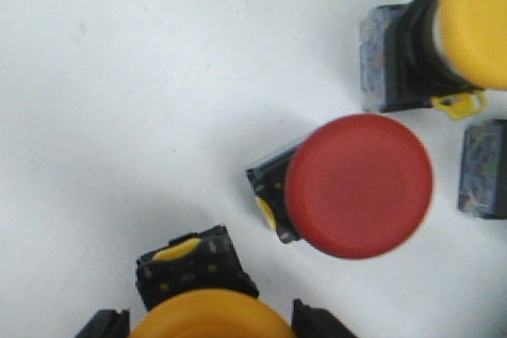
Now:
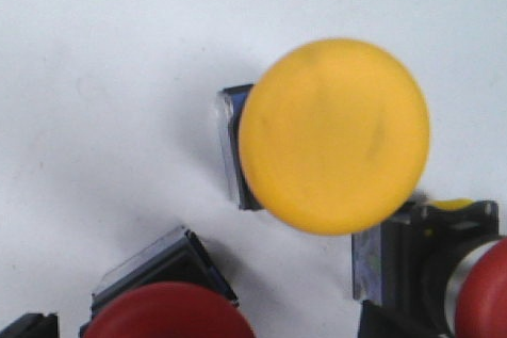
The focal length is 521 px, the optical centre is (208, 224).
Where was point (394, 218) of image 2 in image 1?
out of view
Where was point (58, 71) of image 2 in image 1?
out of view
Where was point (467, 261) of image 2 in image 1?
out of view
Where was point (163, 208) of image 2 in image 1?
[303, 113]
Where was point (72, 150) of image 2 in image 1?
[234, 55]
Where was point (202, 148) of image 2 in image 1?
[342, 63]
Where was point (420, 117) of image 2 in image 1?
out of view
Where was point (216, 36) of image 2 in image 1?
out of view
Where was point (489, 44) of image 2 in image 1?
out of view
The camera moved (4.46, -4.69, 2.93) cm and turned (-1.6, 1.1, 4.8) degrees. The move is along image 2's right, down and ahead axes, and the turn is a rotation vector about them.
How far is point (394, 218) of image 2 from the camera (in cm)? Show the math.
Match in image 1: out of view, so can't triangulate
Depth ≈ 15.3 cm
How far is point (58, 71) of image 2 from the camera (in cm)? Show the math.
Match in image 1: out of view, so can't triangulate
Depth ≈ 16.6 cm
